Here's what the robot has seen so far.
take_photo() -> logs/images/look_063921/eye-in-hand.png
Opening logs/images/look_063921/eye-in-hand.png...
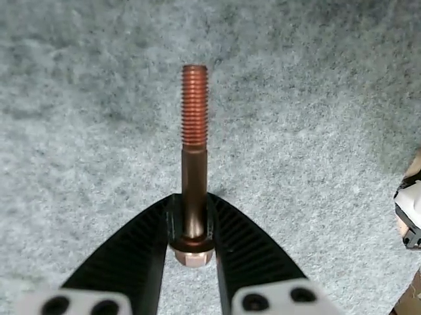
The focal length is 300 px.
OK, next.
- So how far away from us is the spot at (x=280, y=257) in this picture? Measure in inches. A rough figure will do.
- about 4 inches
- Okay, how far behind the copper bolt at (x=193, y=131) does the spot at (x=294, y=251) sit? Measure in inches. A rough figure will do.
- about 4 inches
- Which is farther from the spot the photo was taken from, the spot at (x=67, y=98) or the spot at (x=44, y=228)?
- the spot at (x=44, y=228)
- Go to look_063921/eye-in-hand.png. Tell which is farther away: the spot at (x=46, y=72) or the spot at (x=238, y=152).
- the spot at (x=238, y=152)
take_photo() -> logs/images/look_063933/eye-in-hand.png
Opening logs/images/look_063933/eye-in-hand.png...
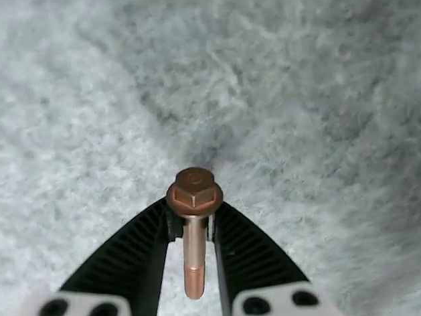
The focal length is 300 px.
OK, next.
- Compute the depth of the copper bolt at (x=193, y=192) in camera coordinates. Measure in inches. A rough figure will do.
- about 4 inches
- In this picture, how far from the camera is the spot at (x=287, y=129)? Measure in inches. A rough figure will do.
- about 5 inches
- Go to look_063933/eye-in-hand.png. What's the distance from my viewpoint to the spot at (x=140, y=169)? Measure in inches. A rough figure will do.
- about 5 inches
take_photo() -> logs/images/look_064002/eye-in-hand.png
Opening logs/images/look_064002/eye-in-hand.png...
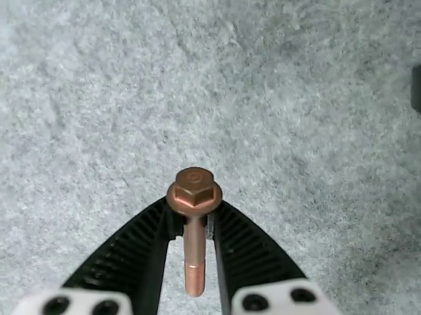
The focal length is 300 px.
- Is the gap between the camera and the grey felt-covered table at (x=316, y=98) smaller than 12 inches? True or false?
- true
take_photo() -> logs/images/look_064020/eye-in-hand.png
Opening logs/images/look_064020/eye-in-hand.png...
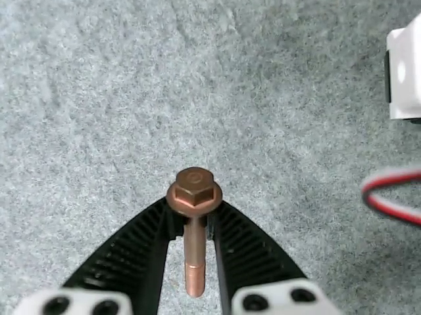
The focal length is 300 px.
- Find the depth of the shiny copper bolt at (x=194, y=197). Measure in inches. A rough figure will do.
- about 4 inches
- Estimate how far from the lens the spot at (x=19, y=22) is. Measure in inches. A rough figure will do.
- about 8 inches
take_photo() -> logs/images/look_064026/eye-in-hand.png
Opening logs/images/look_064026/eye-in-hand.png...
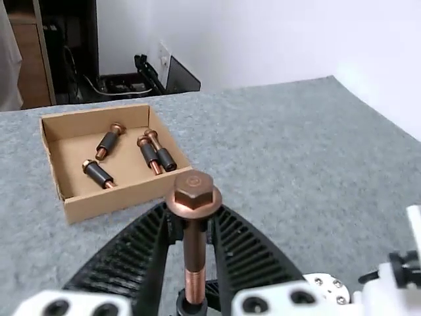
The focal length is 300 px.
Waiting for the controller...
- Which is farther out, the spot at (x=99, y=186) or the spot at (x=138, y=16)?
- the spot at (x=138, y=16)
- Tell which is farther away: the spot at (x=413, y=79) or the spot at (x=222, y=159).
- the spot at (x=413, y=79)
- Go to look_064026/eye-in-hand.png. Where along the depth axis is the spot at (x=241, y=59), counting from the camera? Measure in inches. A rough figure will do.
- about 39 inches
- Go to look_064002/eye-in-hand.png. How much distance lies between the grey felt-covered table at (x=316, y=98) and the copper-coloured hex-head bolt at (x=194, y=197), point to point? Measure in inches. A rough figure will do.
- about 5 inches
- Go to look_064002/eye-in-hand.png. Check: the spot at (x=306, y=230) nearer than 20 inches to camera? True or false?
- true
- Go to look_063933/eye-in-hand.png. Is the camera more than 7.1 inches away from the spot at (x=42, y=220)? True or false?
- false
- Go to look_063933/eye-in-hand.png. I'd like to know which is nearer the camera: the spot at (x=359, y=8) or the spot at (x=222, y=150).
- the spot at (x=359, y=8)
